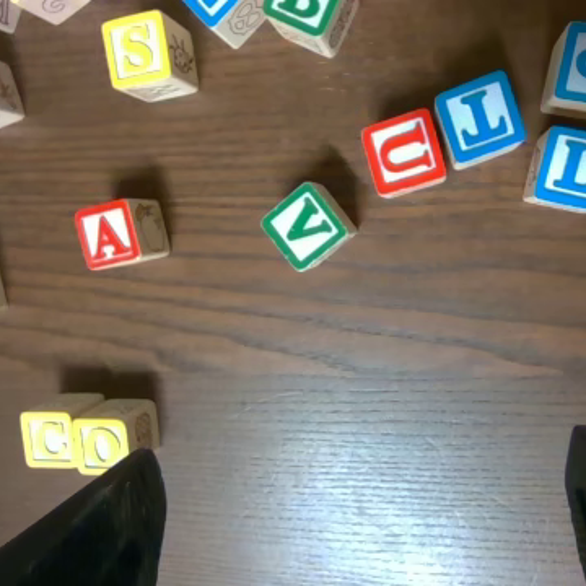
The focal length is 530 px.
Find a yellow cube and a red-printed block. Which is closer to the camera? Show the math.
Yellow cube: pixel (46, 422), depth ≈ 26.9 cm
Red-printed block: pixel (399, 139), depth ≈ 22.2 cm
Compare the depths: 22.2 < 26.9
Answer: red-printed block
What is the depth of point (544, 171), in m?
0.214
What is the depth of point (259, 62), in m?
0.258
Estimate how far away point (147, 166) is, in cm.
27.4
